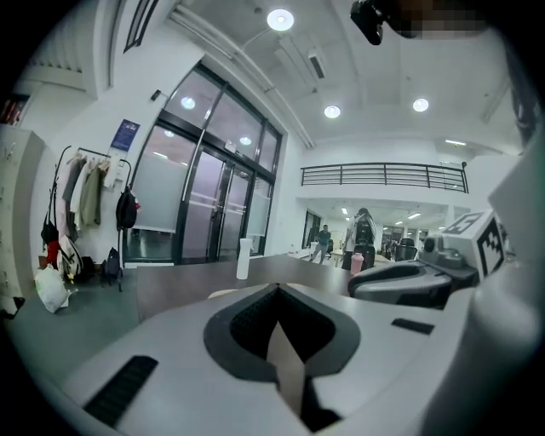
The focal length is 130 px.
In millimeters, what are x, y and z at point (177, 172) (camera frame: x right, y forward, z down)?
(-1764, 1943, -833)

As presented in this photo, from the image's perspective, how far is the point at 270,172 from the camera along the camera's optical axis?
12.524 feet

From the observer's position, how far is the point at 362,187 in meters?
3.440

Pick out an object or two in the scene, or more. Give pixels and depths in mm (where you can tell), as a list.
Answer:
- white spray bottle [244, 258]: 585 mm
- case [223, 294]

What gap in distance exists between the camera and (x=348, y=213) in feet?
16.913

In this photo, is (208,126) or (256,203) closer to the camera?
(208,126)

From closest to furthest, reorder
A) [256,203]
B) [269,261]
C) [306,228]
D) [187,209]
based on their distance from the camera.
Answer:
[269,261] < [187,209] < [256,203] < [306,228]

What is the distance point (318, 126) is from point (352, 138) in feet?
4.273

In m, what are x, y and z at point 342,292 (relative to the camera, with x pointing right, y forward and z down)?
(0.335, 0.540, 0.367)

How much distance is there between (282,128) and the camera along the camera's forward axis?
3.844 metres

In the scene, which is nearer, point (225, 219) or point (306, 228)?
point (225, 219)

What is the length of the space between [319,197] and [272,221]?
71.58 inches

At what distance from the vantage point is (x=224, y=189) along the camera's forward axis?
109.34 inches

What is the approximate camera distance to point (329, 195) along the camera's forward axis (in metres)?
3.966

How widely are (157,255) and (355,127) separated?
642.6 cm

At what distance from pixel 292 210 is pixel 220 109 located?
3.664 metres

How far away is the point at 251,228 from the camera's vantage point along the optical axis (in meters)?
3.531

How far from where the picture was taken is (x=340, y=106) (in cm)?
295.7
